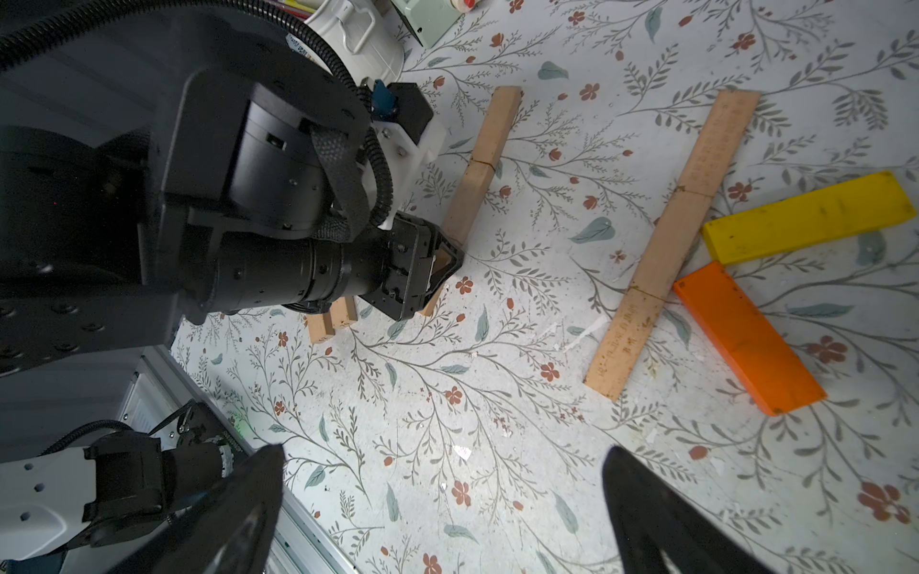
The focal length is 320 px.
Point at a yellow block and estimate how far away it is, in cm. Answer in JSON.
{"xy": [748, 228], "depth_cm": 21.1}
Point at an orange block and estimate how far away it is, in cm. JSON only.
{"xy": [777, 379], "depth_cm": 19.2}
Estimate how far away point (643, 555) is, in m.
0.079
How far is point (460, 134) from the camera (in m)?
0.352
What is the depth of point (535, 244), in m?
0.290
